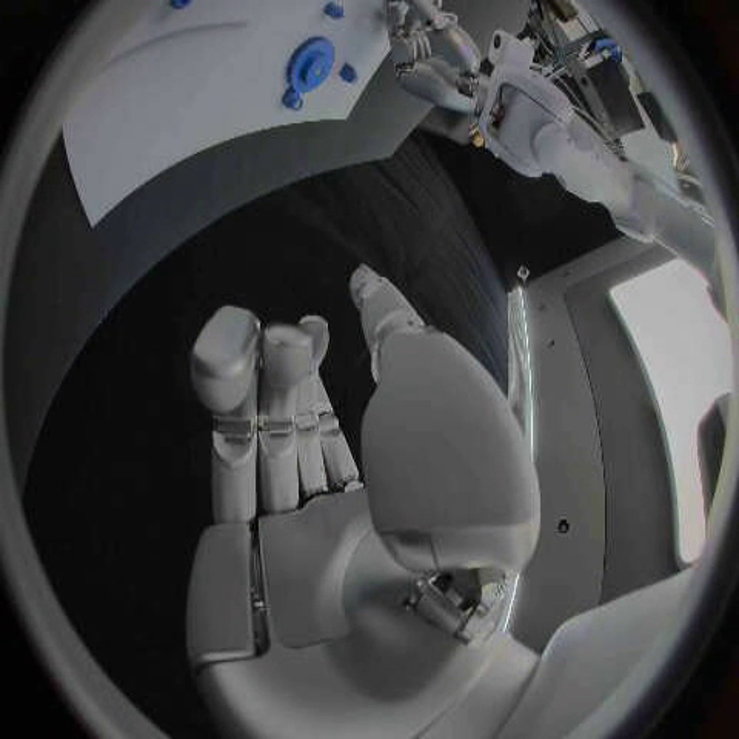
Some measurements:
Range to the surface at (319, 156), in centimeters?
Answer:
Maybe 32.0 centimeters.
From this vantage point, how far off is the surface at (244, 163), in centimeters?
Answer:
Around 19.7 centimeters.
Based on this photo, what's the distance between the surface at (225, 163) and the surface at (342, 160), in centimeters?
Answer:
Best guess: 32.3 centimeters.
